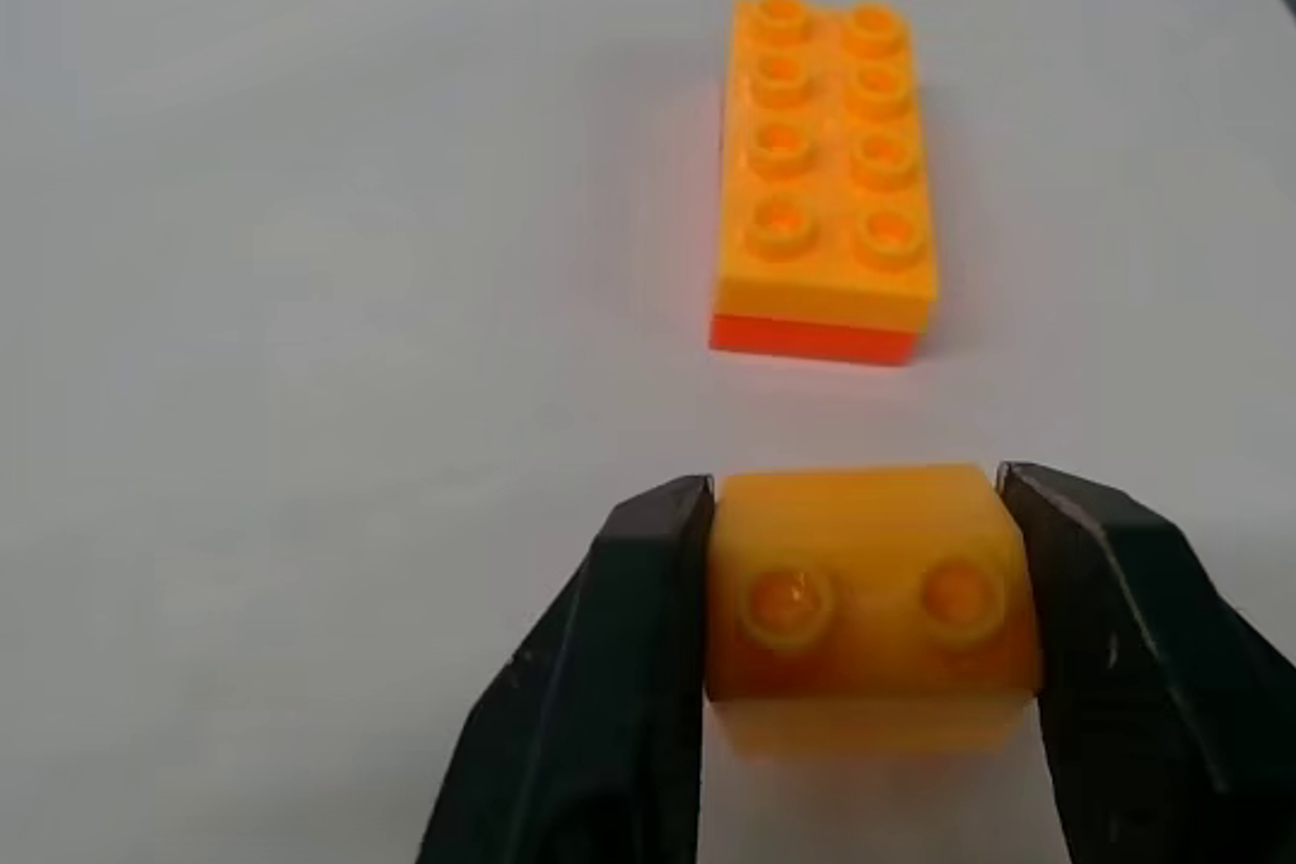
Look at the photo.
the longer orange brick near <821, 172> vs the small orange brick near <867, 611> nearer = small orange brick
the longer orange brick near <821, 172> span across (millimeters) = 32
